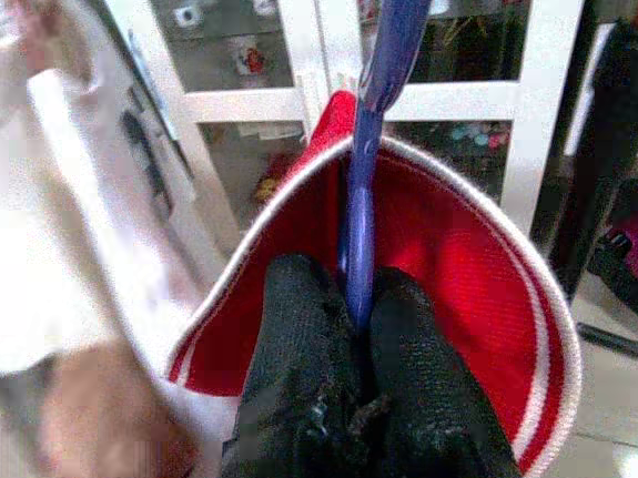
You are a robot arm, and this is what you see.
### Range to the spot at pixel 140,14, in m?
0.815m.

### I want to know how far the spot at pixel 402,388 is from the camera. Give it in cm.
6.1cm.

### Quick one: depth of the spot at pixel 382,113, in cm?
7.7cm.

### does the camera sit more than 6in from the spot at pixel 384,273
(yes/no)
No.

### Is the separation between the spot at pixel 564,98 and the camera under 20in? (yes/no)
No.

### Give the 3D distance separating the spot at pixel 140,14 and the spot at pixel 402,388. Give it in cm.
93.1cm.

